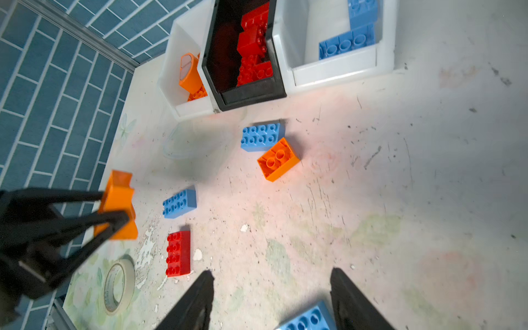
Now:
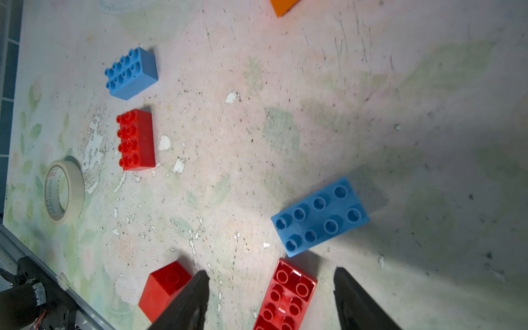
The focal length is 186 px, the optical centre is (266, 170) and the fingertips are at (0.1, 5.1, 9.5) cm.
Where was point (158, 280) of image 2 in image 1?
out of view
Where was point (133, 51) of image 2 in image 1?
[182, 192]
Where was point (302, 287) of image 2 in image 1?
out of view
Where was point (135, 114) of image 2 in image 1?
[180, 235]
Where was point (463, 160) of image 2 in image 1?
[397, 298]
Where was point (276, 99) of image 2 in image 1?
[274, 233]
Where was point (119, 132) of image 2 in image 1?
[168, 248]
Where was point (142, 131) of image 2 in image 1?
[183, 246]
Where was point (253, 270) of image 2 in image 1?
out of view
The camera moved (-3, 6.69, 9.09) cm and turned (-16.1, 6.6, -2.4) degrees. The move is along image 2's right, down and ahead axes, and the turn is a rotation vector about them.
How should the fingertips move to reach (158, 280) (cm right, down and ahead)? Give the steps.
In image 1: out of view, so can't triangulate
Estimated depth ~ 18.1 cm
Right of the camera ~ -10.6 cm
Down from the camera ~ 9.9 cm
Offset = (right, down, depth) - fingertips = (-10.6, 9.9, 18.1) - (0.1, 5.1, 9.5) = (-10.7, 4.8, 8.6) cm
If I closed now, would that point be between the fingertips? no
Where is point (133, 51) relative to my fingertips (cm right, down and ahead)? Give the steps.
In image 1: (182, 192)
Lens distortion: small, but non-square pixels can throw off triangulation
Estimated depth ~ 21.2 cm
Right of the camera ~ -15.3 cm
Down from the camera ~ -12.8 cm
Offset = (right, down, depth) - fingertips = (-15.3, -12.8, 21.2) - (0.1, 5.1, 9.5) = (-15.4, -17.9, 11.7) cm
If I closed now, would that point be between the fingertips? no
